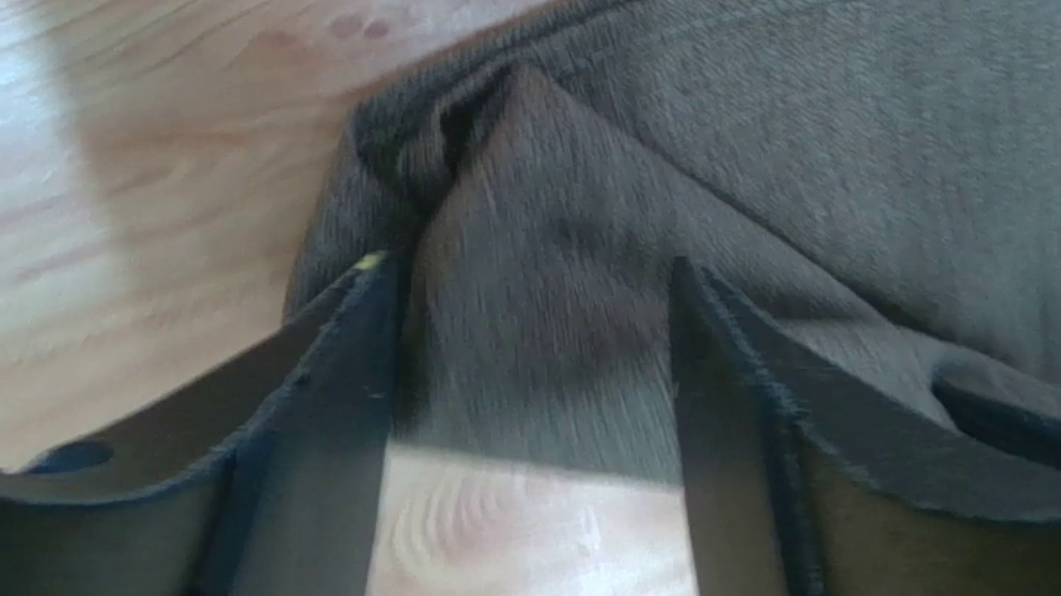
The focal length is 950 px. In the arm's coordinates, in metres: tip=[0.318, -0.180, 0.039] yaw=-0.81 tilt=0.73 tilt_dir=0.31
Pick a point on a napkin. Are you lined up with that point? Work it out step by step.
Napkin: at (910, 110)
Going straight down, the gripper lands at: (501, 250)
Gap right in the picture: about 0.098 m
Gap up in the picture: about 0.017 m
Picture right, in the arm's axes = (cos(yaw), sin(yaw)) = (cos(-0.81), sin(-0.81)) = (0.689, -0.724)
Picture up, in the arm's axes = (-sin(yaw), cos(yaw)) = (0.724, 0.689)
Move = gap right * picture right + gap up * picture up = 0.098 * (0.689, -0.724) + 0.017 * (0.724, 0.689) = (0.080, -0.059) m
Target = tip + move = (0.318, -0.180) + (0.080, -0.059) = (0.398, -0.239) m
Distance to move = sqrt(0.080^2 + (-0.059)^2) = 0.099 m
Lined up (within 0.02 m)? 0.099 >= 0.02, so no
